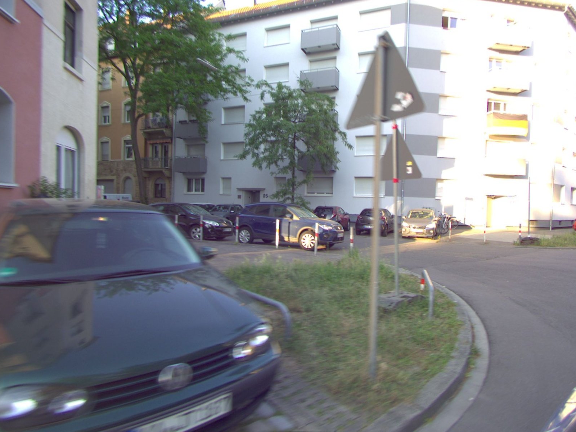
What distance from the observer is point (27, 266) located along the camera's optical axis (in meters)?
2.40

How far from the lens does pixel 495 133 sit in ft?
80.2

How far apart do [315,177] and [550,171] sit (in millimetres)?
17629

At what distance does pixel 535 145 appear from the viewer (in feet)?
82.9

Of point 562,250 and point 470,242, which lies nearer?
point 562,250

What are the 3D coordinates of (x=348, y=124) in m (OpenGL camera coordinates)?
(0.55, 0.79, -3.20)

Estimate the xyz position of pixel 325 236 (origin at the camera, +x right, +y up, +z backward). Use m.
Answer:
(1.20, -0.64, -11.41)

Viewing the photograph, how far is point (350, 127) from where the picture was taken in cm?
321

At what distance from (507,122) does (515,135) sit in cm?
200

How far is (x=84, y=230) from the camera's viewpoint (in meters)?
2.82

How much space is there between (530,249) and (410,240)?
4763mm

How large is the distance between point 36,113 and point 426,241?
1476cm

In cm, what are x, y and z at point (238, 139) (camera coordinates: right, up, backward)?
(-396, 596, -2882)

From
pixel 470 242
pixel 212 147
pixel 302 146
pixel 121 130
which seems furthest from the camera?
pixel 121 130

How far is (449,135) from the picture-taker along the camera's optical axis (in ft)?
80.0

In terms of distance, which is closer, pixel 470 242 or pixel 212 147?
pixel 470 242

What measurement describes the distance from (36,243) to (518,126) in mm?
27644

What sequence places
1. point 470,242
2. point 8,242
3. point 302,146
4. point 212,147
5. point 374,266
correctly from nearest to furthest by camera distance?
point 8,242
point 374,266
point 470,242
point 302,146
point 212,147

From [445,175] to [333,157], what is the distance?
367 inches

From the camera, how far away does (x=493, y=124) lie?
76.9 ft

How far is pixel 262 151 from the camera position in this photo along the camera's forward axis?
931 inches

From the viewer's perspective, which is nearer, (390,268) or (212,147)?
(390,268)

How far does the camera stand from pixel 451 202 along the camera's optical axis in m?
21.3
